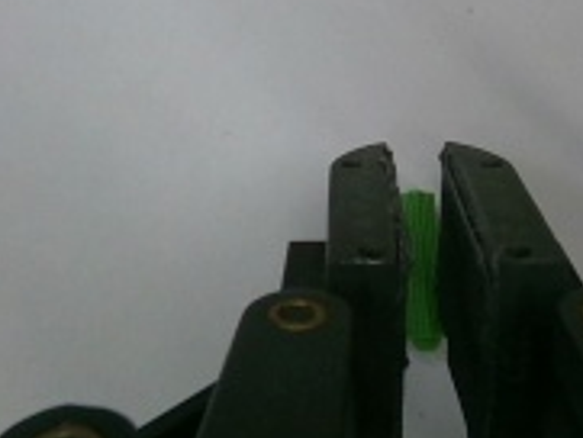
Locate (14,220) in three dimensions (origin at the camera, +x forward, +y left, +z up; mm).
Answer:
(121, 46, 0)

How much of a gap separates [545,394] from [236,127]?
0.231 ft

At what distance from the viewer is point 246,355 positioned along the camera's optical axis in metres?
0.066

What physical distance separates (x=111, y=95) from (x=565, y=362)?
0.298 feet

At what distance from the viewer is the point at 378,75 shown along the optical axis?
4.90 inches

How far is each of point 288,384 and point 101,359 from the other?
0.060m

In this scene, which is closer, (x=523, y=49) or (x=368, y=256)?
(x=368, y=256)

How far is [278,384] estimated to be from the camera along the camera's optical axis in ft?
0.203

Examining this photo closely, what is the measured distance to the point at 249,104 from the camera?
12.4cm

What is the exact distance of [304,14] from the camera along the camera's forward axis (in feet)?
0.423

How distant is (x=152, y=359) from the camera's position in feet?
0.372

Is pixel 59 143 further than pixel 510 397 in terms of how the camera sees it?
Yes

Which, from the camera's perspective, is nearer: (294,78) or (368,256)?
(368,256)

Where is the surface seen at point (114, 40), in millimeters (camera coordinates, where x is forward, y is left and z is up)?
(129, 32, 33)

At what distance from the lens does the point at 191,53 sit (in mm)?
128

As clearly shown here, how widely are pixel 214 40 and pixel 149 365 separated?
2.28 inches

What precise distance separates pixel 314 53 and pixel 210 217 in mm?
35

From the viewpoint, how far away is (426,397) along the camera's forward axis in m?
0.108

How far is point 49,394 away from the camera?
113mm

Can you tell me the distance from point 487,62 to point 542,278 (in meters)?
0.063

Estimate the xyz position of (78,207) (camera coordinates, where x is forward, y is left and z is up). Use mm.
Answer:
(121, 35, 2)
